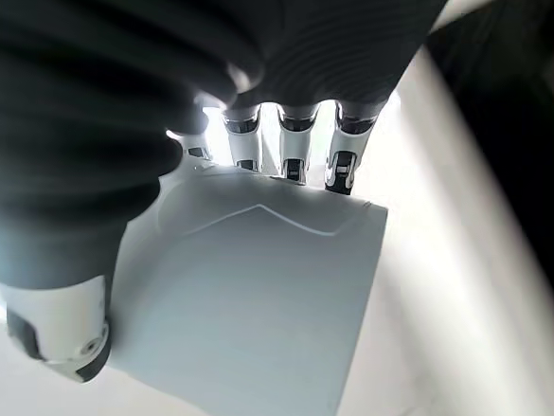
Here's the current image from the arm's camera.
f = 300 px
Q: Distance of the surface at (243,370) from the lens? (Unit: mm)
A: About 90 mm.
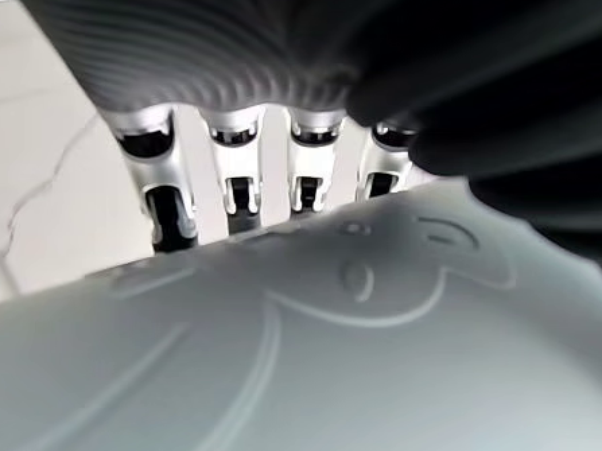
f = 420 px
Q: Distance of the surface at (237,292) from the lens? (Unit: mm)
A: About 81 mm.
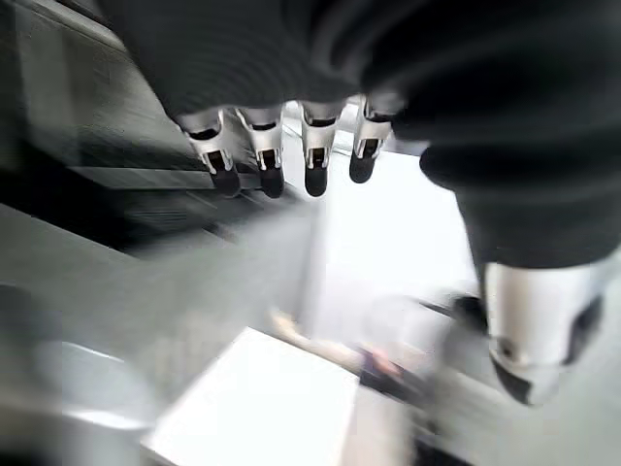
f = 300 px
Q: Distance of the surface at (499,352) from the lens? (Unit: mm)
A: About 148 mm.
